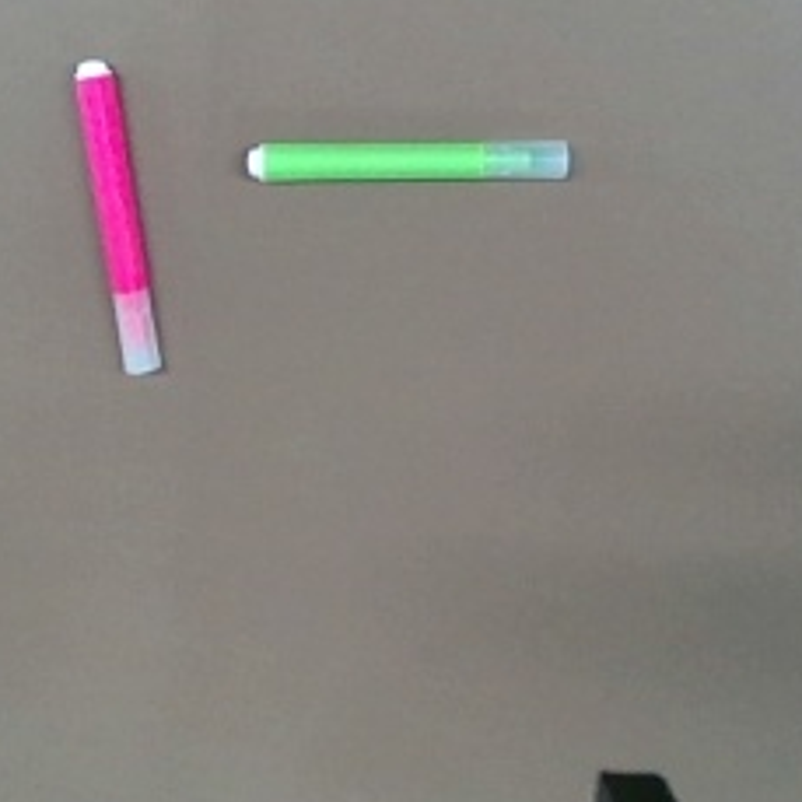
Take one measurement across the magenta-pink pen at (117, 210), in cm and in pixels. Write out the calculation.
Real size ≈ 13.3 cm
Edges: (93, 60), (143, 371)
Size in the image = √((143 - 93)² + (371 - 60)²) = 315 px
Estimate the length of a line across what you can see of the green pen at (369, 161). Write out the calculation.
Real size ≈ 13.5 cm
Edges: (246, 161), (569, 161)
Size in the image = 569 - 246 = 323 px
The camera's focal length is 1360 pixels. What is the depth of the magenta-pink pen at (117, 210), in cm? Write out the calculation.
Depth = focal length · real size / size in the image = 1360 · 13.3 / 315 = 57.4 cm
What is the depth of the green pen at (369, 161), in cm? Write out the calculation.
Depth = focal length · real size / size in the image = 1360 · 13.5 / 323 = 56.8 cm
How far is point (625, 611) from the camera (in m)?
0.607
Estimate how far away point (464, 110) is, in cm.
56.8
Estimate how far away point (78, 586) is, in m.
0.612
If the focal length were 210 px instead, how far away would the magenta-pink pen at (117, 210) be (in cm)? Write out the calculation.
Depth = focal length · real size / size in the image = 210 · 13.3 / 315 = 8.9 cm
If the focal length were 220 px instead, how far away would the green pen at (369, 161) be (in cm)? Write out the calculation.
Depth = focal length · real size / size in the image = 220 · 13.5 / 323 = 9.2 cm
